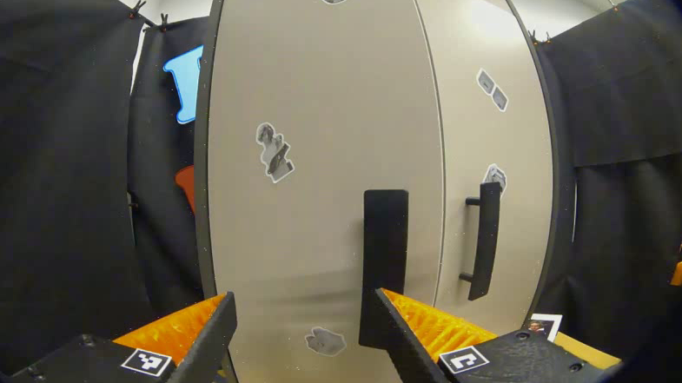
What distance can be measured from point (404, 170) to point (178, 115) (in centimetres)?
89.8

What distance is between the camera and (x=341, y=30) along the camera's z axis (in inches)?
9.31

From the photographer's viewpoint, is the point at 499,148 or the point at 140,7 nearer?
the point at 499,148

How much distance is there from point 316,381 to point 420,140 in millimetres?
327

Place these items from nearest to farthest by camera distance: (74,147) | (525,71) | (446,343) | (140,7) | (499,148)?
(446,343) → (499,148) → (525,71) → (74,147) → (140,7)

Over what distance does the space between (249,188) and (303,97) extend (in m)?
0.118

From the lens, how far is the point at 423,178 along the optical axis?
0.224 metres

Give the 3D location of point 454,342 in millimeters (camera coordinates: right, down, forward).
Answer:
(46, 67, 88)

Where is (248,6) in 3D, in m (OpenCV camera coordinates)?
(-0.109, -0.264, 0.267)

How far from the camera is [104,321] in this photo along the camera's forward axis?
1.827 ft

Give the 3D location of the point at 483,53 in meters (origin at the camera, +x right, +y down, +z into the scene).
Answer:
(0.167, -0.171, 0.251)

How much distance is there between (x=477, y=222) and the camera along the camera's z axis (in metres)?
0.243

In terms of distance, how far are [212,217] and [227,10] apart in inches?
12.16

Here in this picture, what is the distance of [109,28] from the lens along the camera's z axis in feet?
1.605

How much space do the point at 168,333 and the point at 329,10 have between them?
327 millimetres

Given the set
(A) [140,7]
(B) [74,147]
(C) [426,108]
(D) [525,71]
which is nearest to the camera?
(C) [426,108]

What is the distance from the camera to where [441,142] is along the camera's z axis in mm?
220

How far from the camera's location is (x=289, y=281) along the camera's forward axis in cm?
26.9

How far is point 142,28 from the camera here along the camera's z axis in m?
0.679

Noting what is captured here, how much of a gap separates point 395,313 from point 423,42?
0.784 ft

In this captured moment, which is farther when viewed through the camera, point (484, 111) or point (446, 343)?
point (484, 111)

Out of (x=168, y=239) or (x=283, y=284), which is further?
(x=168, y=239)

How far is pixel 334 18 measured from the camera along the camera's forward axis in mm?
237
